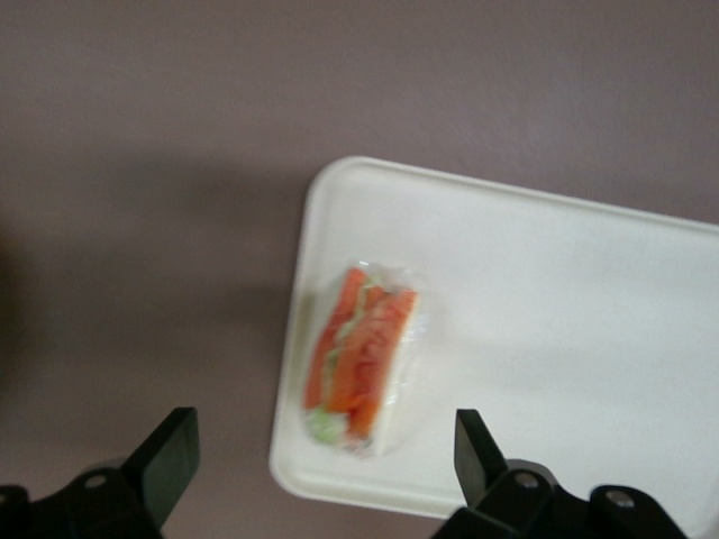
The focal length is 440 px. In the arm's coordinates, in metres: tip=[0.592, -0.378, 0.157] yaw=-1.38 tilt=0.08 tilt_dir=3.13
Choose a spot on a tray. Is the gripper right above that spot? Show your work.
Tray: pixel (575, 326)
Where the gripper would land: (344, 313)
Offset right in the image: about 0.165 m
Offset up in the image: about -0.023 m
Image right, in the arm's axes = (cos(yaw), sin(yaw)) = (cos(-1.38), sin(-1.38)) = (0.190, -0.982)
Image up, in the arm's axes = (-sin(yaw), cos(yaw)) = (0.982, 0.190)
Move = offset right * image right + offset up * image up = 0.165 * (0.190, -0.982) + (-0.023) * (0.982, 0.190) = (0.009, -0.166) m
New position = tip + move = (0.592, -0.378) + (0.009, -0.166) = (0.601, -0.544) m
Distance to move = sqrt(0.009^2 + (-0.166)^2) = 0.166 m
Lined up (within 0.02 m)? 0.166 >= 0.02, so no
